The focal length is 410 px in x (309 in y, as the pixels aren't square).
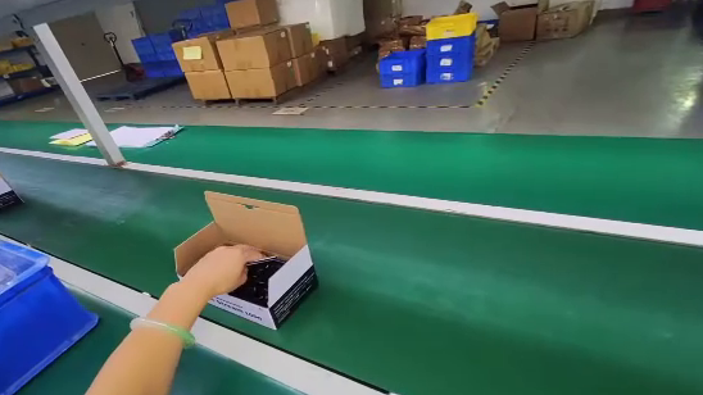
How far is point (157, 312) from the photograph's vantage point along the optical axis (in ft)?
1.327

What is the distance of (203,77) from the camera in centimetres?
357.5

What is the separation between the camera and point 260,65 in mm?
3502

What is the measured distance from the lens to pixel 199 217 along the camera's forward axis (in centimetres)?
80.6

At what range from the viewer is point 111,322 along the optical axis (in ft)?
1.752

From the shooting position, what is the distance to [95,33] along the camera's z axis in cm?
663.7

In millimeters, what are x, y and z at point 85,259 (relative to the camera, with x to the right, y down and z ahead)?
(-507, 160, 683)

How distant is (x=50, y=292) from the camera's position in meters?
0.445

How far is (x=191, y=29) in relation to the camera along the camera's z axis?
466.2 centimetres

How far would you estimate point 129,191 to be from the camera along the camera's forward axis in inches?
37.23
